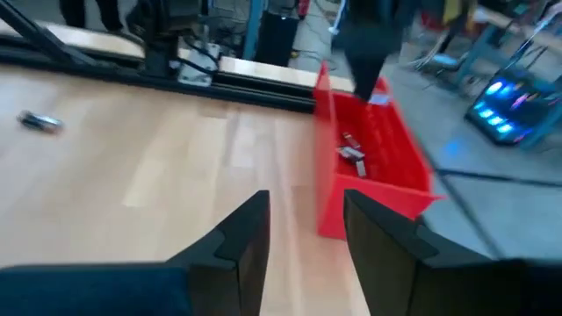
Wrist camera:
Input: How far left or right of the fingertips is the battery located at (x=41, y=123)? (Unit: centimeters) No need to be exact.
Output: left 31 cm
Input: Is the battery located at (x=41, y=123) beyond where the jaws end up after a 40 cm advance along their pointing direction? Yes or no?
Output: no
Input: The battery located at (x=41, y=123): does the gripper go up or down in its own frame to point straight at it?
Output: down
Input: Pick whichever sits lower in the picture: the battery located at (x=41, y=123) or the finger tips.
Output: the finger tips
